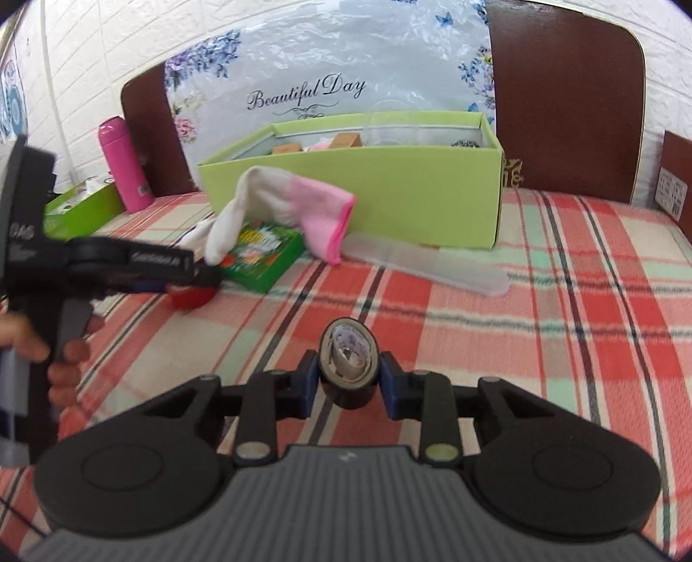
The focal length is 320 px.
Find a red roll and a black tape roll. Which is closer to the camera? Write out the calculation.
Red roll: pixel (193, 296), depth ~ 24.6 cm
Black tape roll: pixel (348, 368), depth ~ 12.7 cm
Compare the depths: 12.7 < 24.6
Closer: black tape roll
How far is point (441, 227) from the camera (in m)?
0.253
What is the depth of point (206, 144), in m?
0.454
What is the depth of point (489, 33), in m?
0.254
